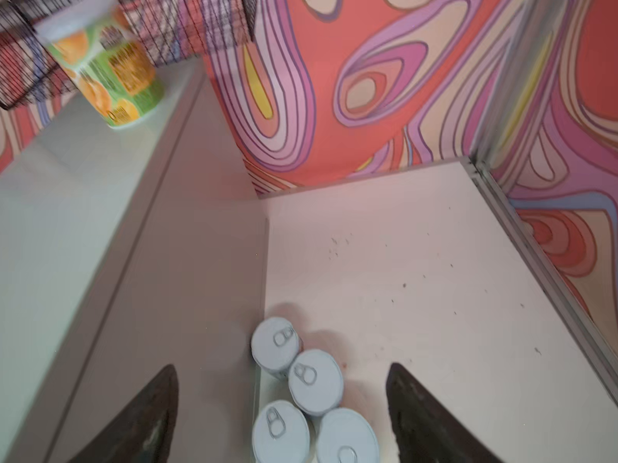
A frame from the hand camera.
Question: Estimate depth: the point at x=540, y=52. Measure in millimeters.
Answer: around 479 mm

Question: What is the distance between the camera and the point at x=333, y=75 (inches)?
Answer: around 20.1 in

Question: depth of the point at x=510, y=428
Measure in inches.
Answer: around 14.3 in

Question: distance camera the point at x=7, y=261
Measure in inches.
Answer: around 6.5 in

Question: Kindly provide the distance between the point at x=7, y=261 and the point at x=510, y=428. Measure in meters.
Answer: around 0.556 m

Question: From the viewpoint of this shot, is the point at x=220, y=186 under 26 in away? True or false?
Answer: true

